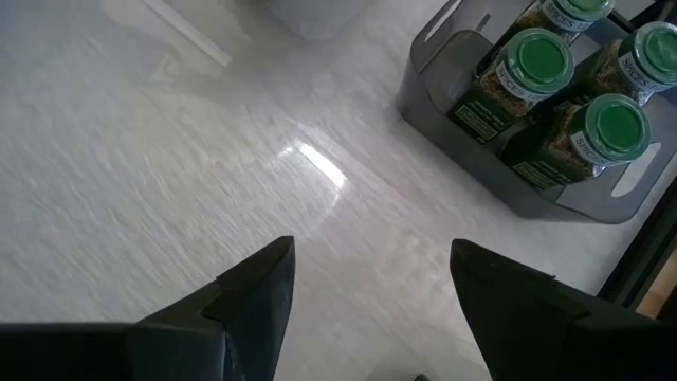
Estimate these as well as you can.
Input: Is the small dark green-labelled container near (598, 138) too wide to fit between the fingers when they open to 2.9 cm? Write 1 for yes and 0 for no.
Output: 1
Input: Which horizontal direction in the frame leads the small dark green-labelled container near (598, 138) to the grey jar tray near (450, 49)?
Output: left
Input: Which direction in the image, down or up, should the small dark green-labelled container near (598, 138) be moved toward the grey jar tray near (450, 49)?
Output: up
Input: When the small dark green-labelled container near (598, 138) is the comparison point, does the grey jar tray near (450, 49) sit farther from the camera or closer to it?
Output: farther
